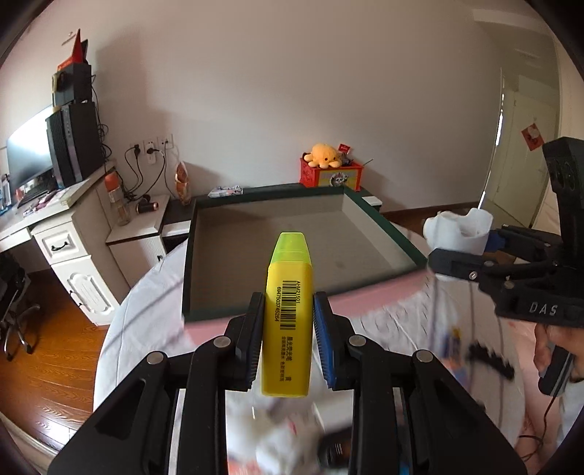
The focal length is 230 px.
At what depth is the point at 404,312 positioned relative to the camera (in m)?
0.241

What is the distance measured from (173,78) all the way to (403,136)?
1582mm

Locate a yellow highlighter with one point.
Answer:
[288, 322]

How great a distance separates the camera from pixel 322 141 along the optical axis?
4.195 ft

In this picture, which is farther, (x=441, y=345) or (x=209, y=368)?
(x=441, y=345)

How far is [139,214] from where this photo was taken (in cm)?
96.3

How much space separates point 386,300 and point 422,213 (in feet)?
6.984

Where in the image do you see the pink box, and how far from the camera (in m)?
(377, 295), 0.228 m

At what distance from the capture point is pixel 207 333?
187mm

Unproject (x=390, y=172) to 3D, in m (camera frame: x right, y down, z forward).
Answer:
(0.805, -0.527, 1.562)

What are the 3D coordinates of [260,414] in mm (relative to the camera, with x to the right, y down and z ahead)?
(-23, 151, 151)

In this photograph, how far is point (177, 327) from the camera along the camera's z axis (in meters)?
0.220

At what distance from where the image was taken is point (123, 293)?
0.903m

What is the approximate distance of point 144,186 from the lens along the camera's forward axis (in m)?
1.063

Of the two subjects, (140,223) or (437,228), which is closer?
(437,228)

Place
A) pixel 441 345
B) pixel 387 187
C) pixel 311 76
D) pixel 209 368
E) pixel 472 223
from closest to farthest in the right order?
1. pixel 209 368
2. pixel 472 223
3. pixel 441 345
4. pixel 311 76
5. pixel 387 187

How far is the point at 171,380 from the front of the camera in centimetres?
6.1

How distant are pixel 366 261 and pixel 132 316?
0.329m

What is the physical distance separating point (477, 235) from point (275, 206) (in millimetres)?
323
